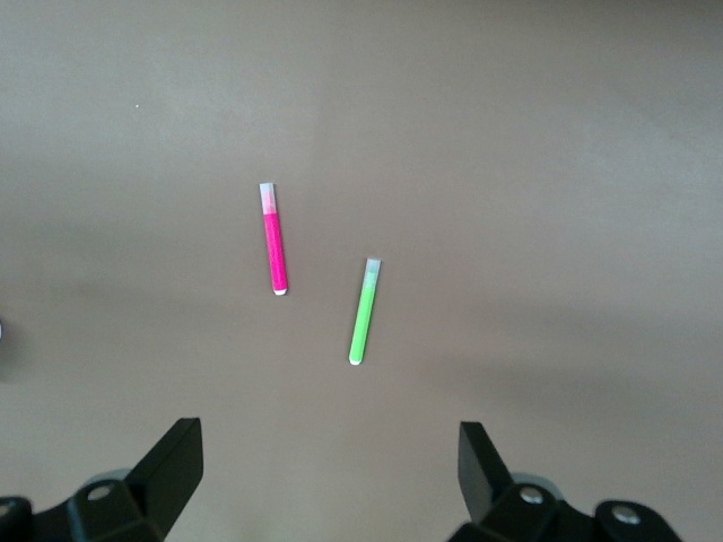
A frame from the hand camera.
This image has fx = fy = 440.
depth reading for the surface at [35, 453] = 604 mm
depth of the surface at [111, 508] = 101 mm
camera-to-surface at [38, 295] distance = 560 mm
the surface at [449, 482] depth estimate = 567 mm
